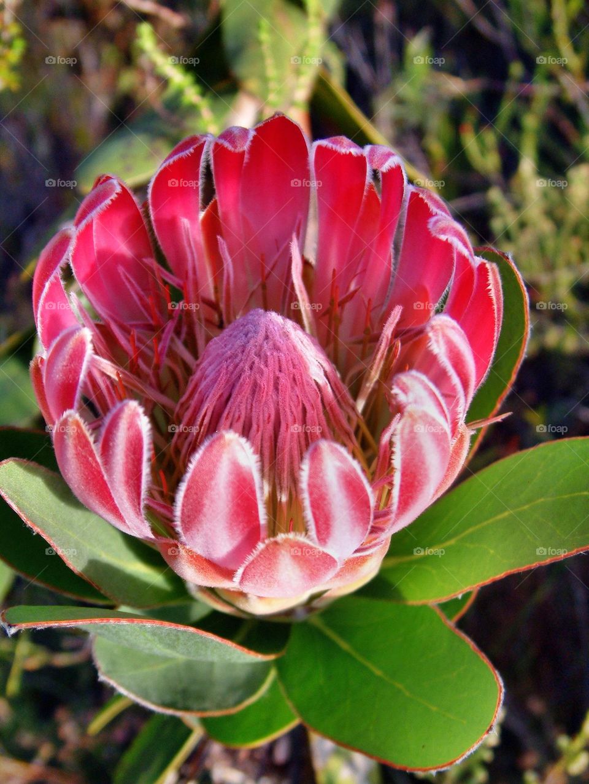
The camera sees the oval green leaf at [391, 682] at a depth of 22cm.
